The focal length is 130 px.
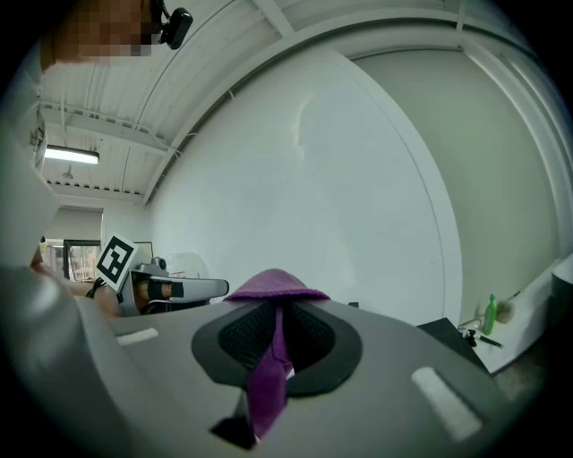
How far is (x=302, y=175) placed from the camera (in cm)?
65.3

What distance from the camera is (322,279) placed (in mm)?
587

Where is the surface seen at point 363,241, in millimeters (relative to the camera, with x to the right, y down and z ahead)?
(321, 66, 515)

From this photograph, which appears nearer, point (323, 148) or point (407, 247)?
point (407, 247)

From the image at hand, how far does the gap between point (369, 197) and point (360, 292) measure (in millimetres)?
411

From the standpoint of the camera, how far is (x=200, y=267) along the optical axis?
1081 mm

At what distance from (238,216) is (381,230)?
2.613 ft

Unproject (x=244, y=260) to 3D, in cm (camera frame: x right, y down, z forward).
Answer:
(-26.2, 21.7, 81.2)

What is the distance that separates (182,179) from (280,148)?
144.7 cm

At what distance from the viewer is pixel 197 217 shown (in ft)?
3.70

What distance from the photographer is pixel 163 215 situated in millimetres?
1741

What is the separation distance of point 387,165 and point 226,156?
108.1cm

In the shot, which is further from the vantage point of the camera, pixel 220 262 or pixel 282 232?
pixel 220 262

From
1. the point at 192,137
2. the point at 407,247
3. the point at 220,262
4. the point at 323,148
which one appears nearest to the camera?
the point at 407,247

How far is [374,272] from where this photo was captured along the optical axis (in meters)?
0.49

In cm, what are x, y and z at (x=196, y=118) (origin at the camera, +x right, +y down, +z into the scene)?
(-101.8, -121.9, 111.2)

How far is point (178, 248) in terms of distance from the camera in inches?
53.41

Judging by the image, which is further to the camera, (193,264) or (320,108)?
(193,264)

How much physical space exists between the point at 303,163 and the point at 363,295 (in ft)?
2.25

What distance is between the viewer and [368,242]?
1.660 feet

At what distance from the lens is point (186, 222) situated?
1249mm

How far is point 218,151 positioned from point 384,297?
151.4 centimetres

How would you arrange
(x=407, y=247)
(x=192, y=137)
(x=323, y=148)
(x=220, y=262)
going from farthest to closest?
(x=192, y=137), (x=220, y=262), (x=323, y=148), (x=407, y=247)
